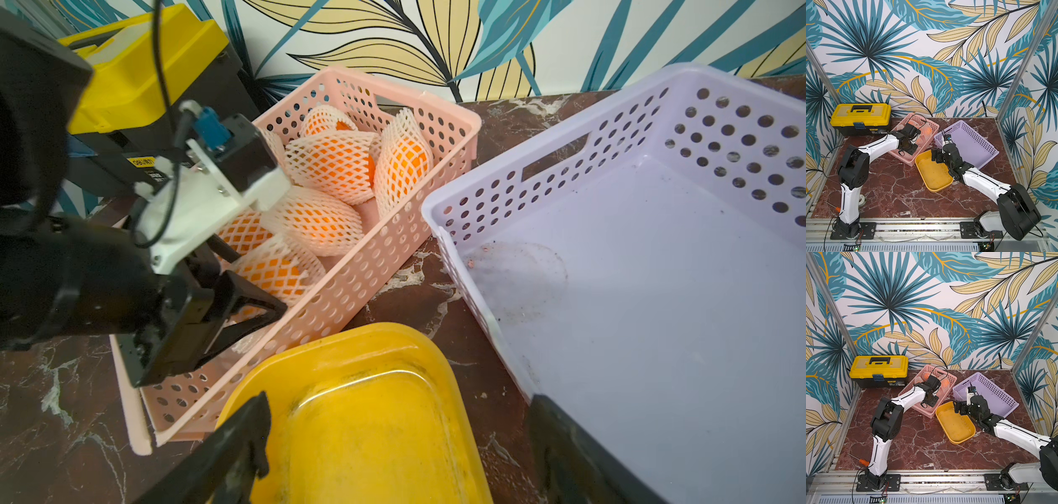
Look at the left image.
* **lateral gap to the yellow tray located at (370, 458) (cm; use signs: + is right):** -2
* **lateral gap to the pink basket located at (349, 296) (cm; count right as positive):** -4
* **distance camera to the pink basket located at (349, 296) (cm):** 25
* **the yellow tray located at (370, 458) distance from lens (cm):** 21
